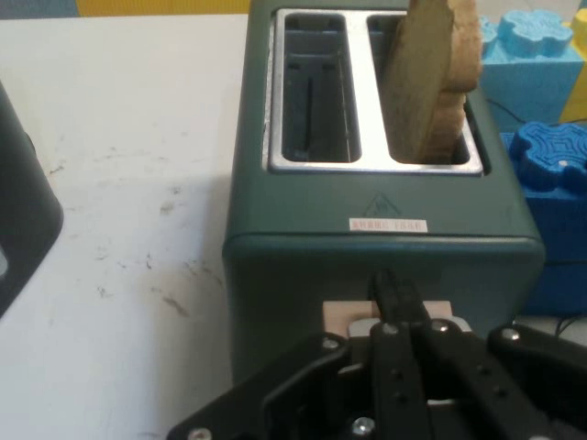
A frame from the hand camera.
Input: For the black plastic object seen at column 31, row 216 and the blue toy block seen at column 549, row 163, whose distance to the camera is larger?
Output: the blue toy block
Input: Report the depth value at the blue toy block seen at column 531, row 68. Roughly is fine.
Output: 1104 millimeters
